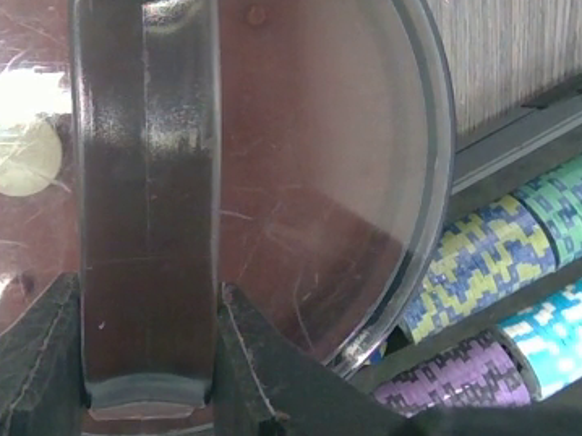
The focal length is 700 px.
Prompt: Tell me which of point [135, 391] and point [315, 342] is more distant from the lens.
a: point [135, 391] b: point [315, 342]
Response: b

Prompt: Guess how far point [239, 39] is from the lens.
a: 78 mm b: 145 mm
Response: b

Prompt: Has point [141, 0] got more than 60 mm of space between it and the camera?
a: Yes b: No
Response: a

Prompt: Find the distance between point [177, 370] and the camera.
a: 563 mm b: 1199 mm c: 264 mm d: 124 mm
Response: d

